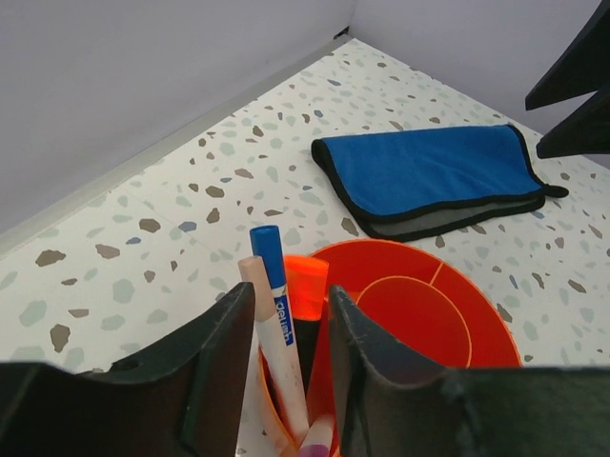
What's the camera depth reading for the spot at (x=159, y=364)?
A) 13.9 centimetres B) 7.3 centimetres
B)
Is the spot at (x=430, y=344) more than 10 centimetres from where the picture was taken?
A) No B) Yes
B)
Verify: the spot at (x=95, y=133) has smaller depth from the camera than the spot at (x=364, y=293).
A) No B) Yes
A)
What is the distance between the camera and the spot at (x=295, y=198)?
A) 98.8 centimetres B) 61.8 centimetres C) 38.7 centimetres
C)
Distance of the spot at (x=176, y=336) from the lens?
A) 2.1 centimetres B) 4.3 centimetres C) 9.2 centimetres D) 1.0 centimetres
C)
What's the straight distance from the spot at (x=176, y=336) over to the spot at (x=159, y=364)? (in cm)
1.8 centimetres
What's the depth of the spot at (x=546, y=428) in this frame?
A) 2.0 centimetres B) 0.9 centimetres C) 3.0 centimetres D) 1.4 centimetres
C)
For the log: distance between the spot at (x=364, y=293) and the spot at (x=546, y=428)?
A) 16.4 centimetres B) 55.8 centimetres C) 30.3 centimetres D) 102.8 centimetres
A)
